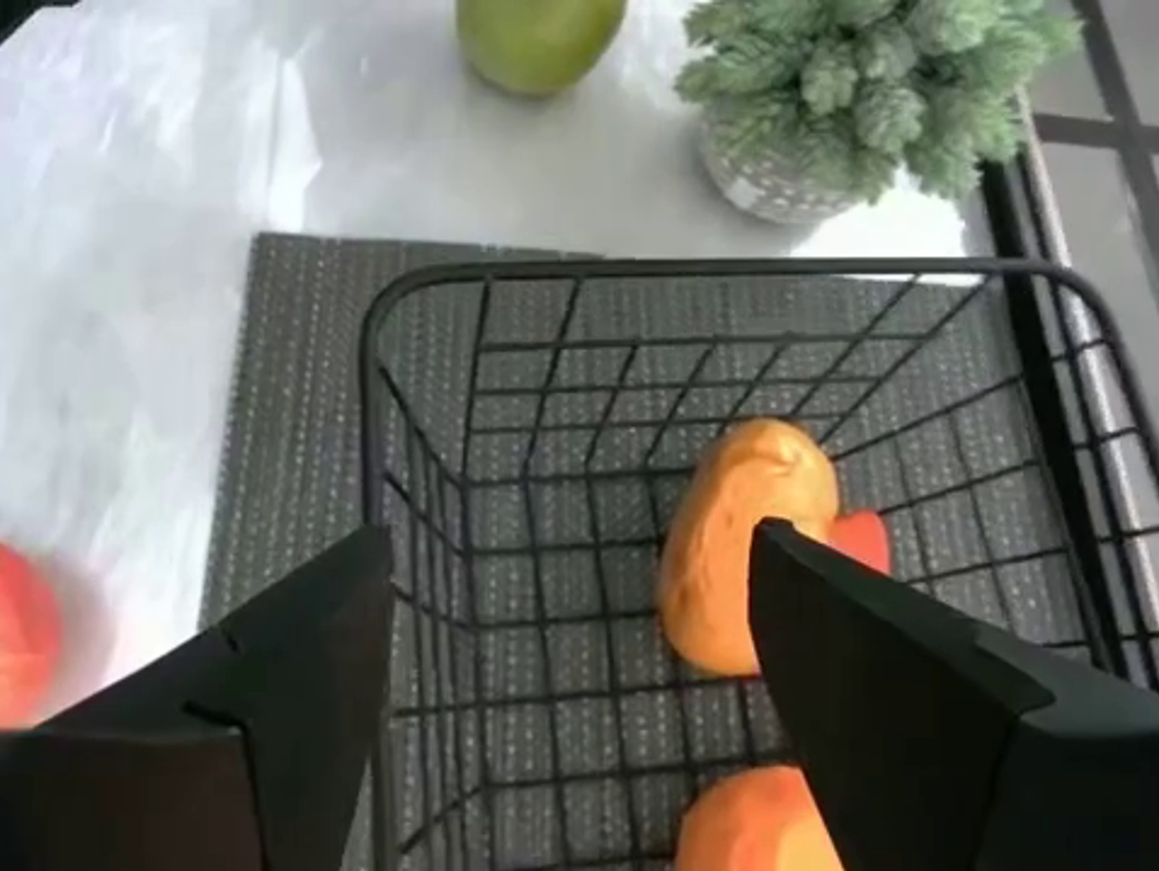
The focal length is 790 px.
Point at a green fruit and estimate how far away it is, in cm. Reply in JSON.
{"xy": [532, 40], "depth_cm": 35.3}
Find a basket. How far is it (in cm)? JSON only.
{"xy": [515, 755], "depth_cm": 29.2}
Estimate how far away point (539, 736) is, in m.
0.295
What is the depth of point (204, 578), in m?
0.300
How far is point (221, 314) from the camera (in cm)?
33.8
